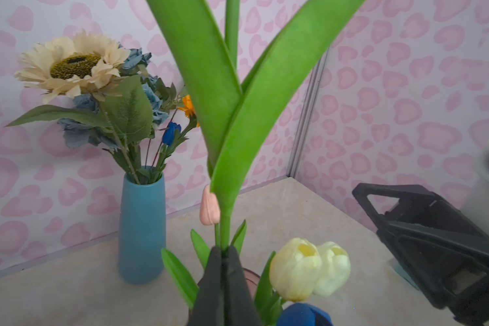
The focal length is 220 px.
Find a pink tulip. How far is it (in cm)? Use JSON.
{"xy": [209, 209], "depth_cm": 24.0}
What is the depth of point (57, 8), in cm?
38.0
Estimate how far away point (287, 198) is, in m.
0.788
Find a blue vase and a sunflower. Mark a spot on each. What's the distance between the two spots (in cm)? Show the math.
Blue vase: pixel (141, 218), depth ≈ 40.1 cm
Sunflower: pixel (73, 67), depth ≈ 21.5 cm
Gap in the image plane ≈ 20.6 cm
Depth gap = 40.1 − 21.5 = 18.6 cm
Total distance = √(gap in the image plane² + depth gap²) = √(20.6² + 18.6²) = 27.8 cm
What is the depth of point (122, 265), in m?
0.438
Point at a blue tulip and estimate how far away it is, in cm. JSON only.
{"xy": [301, 317], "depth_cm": 13.9}
